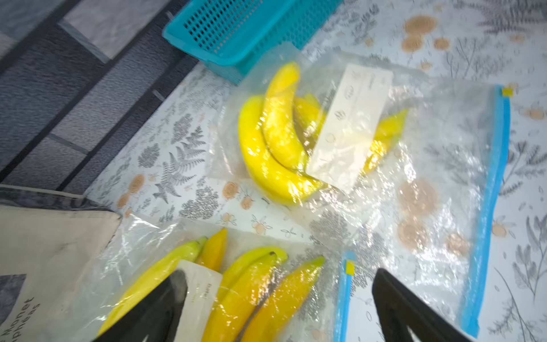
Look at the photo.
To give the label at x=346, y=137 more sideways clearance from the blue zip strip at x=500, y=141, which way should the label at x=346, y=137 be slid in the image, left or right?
left
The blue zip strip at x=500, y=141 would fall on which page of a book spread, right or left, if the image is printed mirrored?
left
